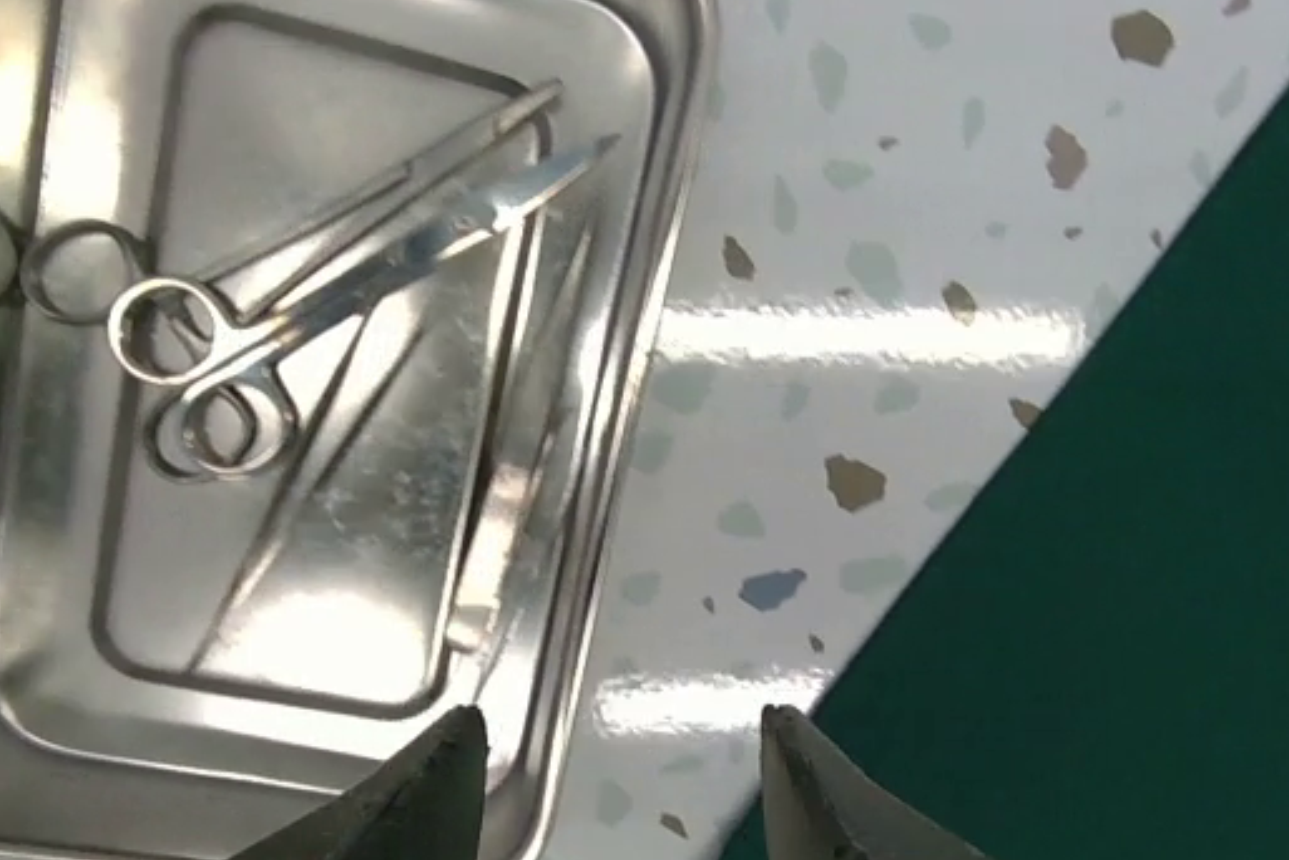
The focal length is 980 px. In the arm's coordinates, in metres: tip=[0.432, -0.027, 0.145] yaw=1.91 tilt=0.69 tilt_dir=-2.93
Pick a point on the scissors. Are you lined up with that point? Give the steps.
Scissors: pixel (242, 360)
Where the gripper would land if lowered straight down: (602, 602)
Gap right in the picture ≈ -0.091 m
Gap up in the picture ≈ 0.058 m
Picture right, in the arm's axes = (cos(yaw), sin(yaw)) = (cos(1.91), sin(1.91)) = (-0.333, 0.943)
Picture up, in the arm's axes = (-sin(yaw), cos(yaw)) = (-0.943, -0.333)
Move = gap right · picture right + gap up · picture up = -0.091 · (-0.333, 0.943) + 0.058 · (-0.943, -0.333) = (-0.024, -0.105) m
Goal = tip + move = (0.432, -0.027) + (-0.024, -0.105) = (0.408, -0.132) m
Distance to move = √((-0.024)² + (-0.105)²) = 0.108 m
Lined up (within 0.02 m)? 0.108 ≥ 0.02, so no
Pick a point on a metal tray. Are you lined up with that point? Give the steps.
Metal tray: pixel (179, 94)
Where the gripper would land if lowered straight down: (602, 602)
Gap right in the picture ≈ -0.102 m
Gap up in the picture ≈ 0.123 m
Picture right, in the arm's axes = (cos(yaw), sin(yaw)) = (cos(1.91), sin(1.91)) = (-0.333, 0.943)
Picture up, in the arm's axes = (-sin(yaw), cos(yaw)) = (-0.943, -0.333)
Move = gap right · picture right + gap up · picture up = -0.102 · (-0.333, 0.943) + 0.123 · (-0.943, -0.333) = (-0.082, -0.137) m
Goal = tip + move = (0.432, -0.027) + (-0.082, -0.137) = (0.350, -0.164) m
Distance to move = √((-0.082)² + (-0.137)²) = 0.160 m
Lined up (within 0.02 m)? 0.160 ≥ 0.02, so no
